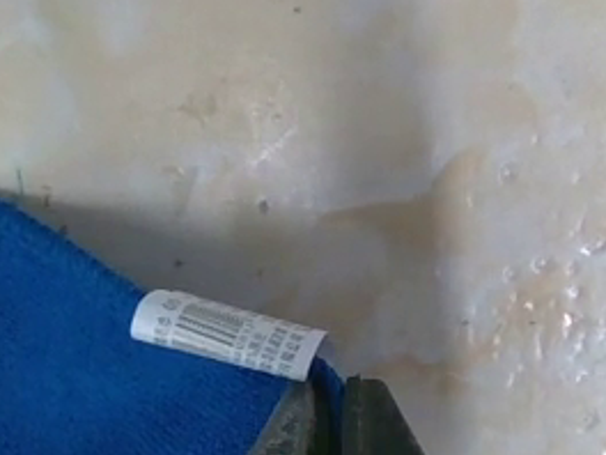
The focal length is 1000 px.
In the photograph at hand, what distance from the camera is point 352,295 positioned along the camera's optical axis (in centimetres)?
16.7

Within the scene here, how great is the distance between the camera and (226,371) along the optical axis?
0.167 m

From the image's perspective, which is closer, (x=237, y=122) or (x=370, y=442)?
(x=370, y=442)

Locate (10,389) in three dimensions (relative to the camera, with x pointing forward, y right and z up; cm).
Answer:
(17.3, -5.0, -2.8)

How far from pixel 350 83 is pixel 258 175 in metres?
0.021

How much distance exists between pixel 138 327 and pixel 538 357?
66mm

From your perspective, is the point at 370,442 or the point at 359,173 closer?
the point at 370,442

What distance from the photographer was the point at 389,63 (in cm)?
15.8

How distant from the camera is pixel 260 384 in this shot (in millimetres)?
165

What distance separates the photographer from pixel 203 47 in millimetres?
162

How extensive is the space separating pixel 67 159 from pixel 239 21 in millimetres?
37

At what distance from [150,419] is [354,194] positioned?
0.169 feet

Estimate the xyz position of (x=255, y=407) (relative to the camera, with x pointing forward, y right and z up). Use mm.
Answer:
(166, -8, -30)

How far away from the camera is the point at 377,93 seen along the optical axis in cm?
15.9

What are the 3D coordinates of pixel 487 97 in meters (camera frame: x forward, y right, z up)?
(0.157, 0.029, 0.021)

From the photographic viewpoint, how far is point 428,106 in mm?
158

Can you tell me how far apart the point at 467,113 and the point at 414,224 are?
2.0 centimetres

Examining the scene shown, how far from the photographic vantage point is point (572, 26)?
153 mm

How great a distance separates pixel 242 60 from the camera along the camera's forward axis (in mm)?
161

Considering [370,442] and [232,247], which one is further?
[232,247]

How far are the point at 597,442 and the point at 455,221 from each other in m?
0.046
